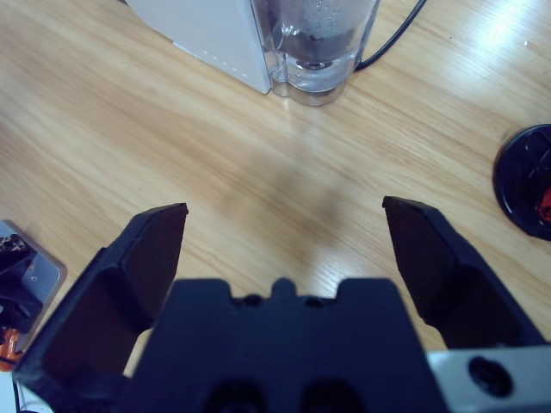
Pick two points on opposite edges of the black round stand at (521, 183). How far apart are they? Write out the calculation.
Actual size ≈ 9.2 cm
Edges: (521, 131), (521, 230)
Size in pixels = 230 − 131 = 99 px
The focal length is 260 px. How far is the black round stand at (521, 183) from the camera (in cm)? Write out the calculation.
Depth = focal length × actual size ÷ size in pixels = 260 × 9.2 ÷ 99 = 24.2 cm
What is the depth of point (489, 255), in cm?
23.6
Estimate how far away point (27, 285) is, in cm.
26.8
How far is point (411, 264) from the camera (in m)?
0.097
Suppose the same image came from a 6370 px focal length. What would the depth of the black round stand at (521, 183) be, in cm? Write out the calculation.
Depth = focal length × actual size ÷ size in pixels = 6370 × 9.2 ÷ 99 = 592.0 cm
